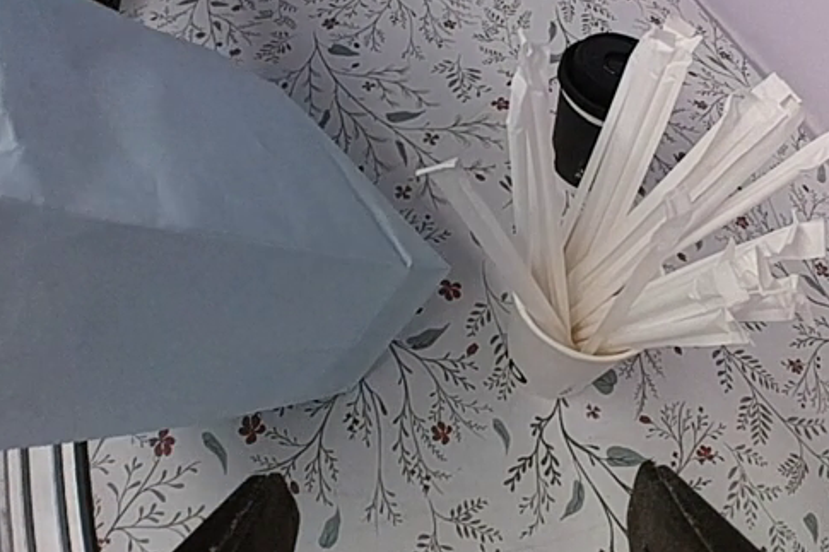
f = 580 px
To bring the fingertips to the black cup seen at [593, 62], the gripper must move 0.10m right, 0.01m up and 0.33m forward.
